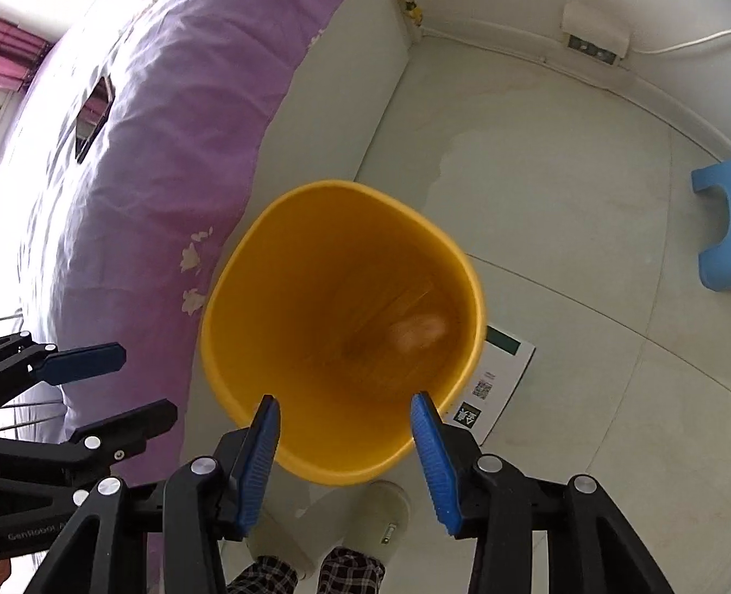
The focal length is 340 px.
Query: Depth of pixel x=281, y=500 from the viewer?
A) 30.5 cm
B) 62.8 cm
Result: B)
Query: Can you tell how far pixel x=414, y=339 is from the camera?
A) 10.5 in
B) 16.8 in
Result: B)
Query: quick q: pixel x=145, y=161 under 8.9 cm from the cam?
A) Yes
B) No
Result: B)
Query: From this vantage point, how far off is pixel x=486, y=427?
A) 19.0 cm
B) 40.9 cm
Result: B)
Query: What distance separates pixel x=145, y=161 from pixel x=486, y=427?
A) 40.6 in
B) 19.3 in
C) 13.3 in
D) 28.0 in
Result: B)
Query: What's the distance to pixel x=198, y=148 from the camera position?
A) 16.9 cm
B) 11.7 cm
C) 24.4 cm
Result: C)
